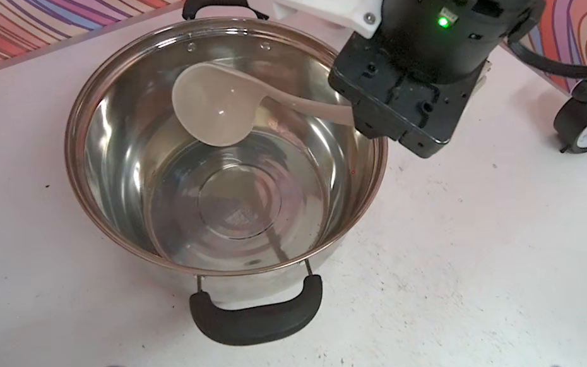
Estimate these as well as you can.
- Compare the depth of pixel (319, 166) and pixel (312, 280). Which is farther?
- Pixel (319, 166).
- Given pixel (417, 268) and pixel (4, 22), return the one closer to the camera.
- Pixel (417, 268).
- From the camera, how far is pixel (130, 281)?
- 407 mm.
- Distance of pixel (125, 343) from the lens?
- 379 mm.
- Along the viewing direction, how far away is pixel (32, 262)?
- 411 mm.
